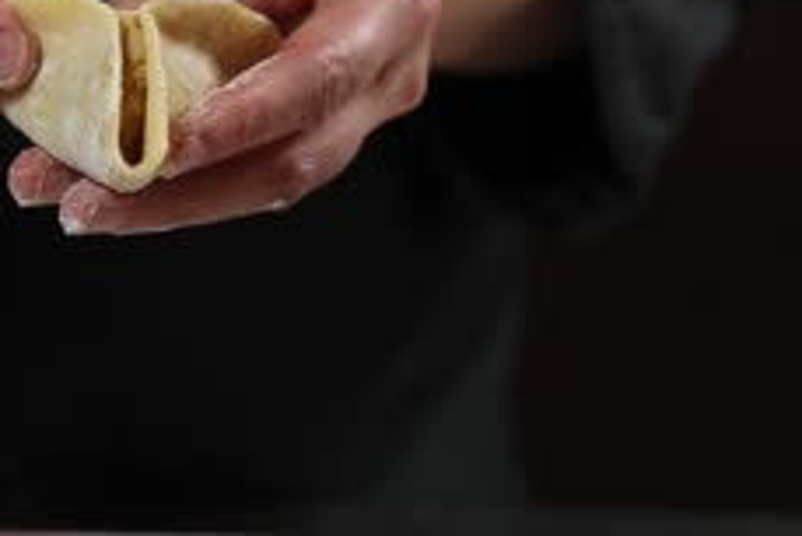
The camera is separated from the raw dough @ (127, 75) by 763 mm.
